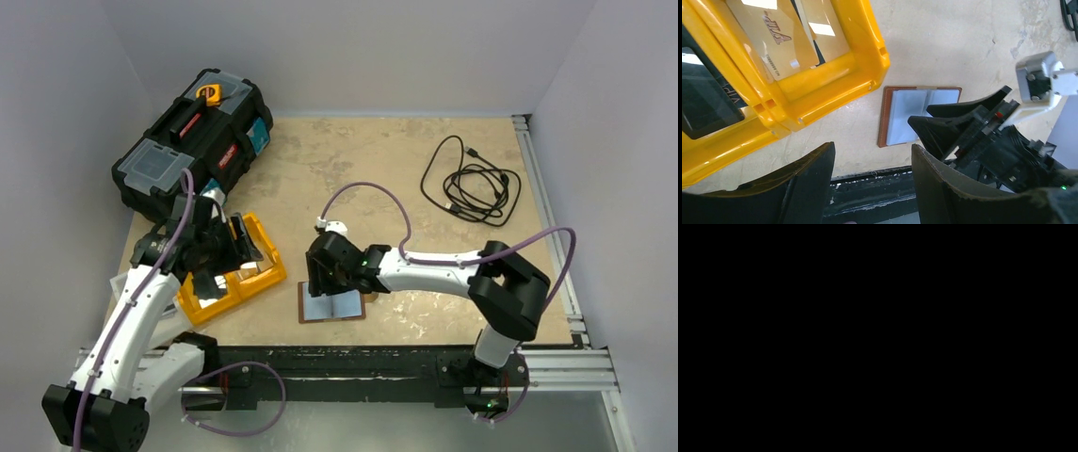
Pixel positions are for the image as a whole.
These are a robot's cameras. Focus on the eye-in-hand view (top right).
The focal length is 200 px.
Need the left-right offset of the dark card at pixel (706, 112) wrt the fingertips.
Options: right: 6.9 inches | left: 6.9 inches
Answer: left: 6.9 inches
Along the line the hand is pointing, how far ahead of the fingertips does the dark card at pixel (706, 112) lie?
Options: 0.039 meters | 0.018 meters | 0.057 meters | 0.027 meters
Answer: 0.057 meters
